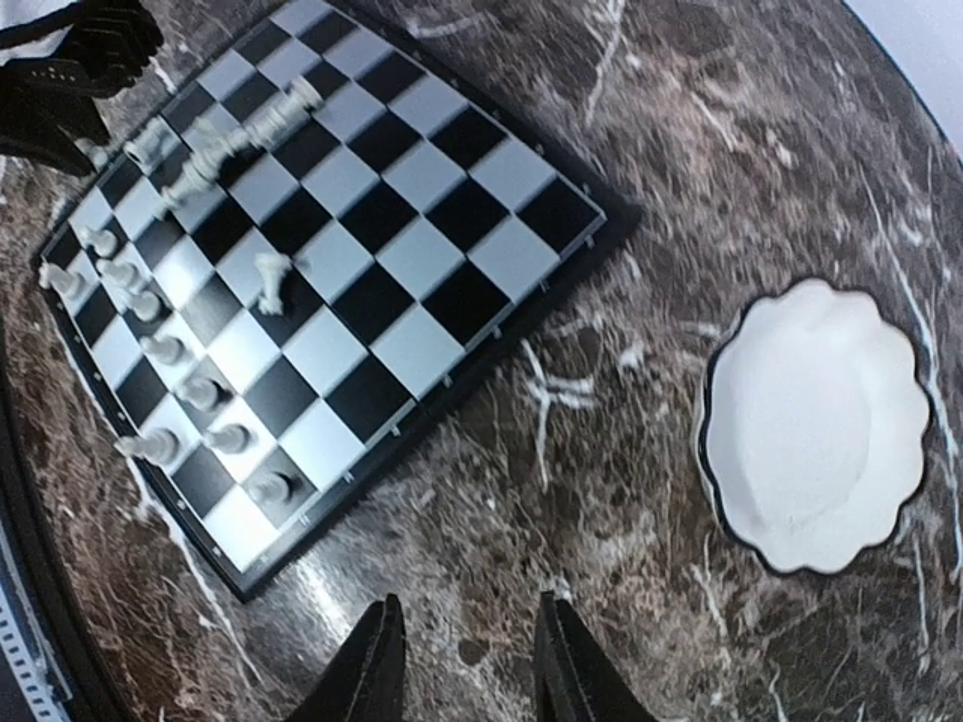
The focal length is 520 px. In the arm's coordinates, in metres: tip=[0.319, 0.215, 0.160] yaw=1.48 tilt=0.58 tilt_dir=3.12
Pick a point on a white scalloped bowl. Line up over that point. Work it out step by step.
White scalloped bowl: pixel (814, 406)
Where the gripper would land: (485, 512)
Gap right in the image ≈ 0.175 m
Gap up in the image ≈ 0.046 m
Image right, in the arm's axes = (cos(yaw), sin(yaw)) = (cos(1.48), sin(1.48)) = (0.091, 0.996)
Image up, in the arm's axes = (-sin(yaw), cos(yaw)) = (-0.996, 0.091)
Move = gap right × image right + gap up × image up = 0.175 × (0.091, 0.996) + 0.046 × (-0.996, 0.091) = (-0.030, 0.178) m
Target = tip + move = (0.319, 0.215) + (-0.030, 0.178) = (0.289, 0.393) m
Distance to move = √((-0.030)² + 0.178²) = 0.181 m
Lined up to begin with (within 0.02 m)? 0.181 ≥ 0.02, so no
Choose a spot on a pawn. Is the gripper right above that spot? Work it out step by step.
Pawn: pixel (68, 285)
Where the gripper would land: (485, 512)
Gap right in the image ≈ -0.256 m
Gap up in the image ≈ 0.120 m
Image right, in the arm's axes = (cos(yaw), sin(yaw)) = (cos(1.48), sin(1.48)) = (0.091, 0.996)
Image up, in the arm's axes = (-sin(yaw), cos(yaw)) = (-0.996, 0.091)
Move = gap right × image right + gap up × image up = -0.256 × (0.091, 0.996) + 0.120 × (-0.996, 0.091) = (-0.143, -0.244) m
Target = tip + move = (0.319, 0.215) + (-0.143, -0.244) = (0.176, -0.029) m
Distance to move = √((-0.143)² + (-0.244)²) = 0.283 m
Lined up (within 0.02 m)? 0.283 ≥ 0.02, so no
